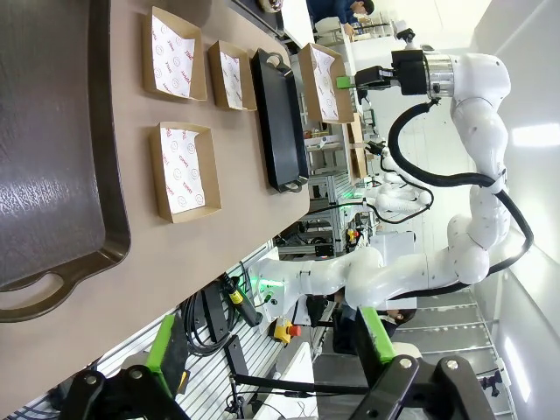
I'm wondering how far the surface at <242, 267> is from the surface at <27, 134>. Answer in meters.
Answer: 0.74
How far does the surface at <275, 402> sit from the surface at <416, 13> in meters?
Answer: 4.54
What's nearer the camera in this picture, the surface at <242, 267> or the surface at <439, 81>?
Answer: surface at <439, 81>
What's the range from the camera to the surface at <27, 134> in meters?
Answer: 0.24
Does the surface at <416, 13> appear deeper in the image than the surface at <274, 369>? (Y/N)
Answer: Y.
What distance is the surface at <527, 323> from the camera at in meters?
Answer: 2.22
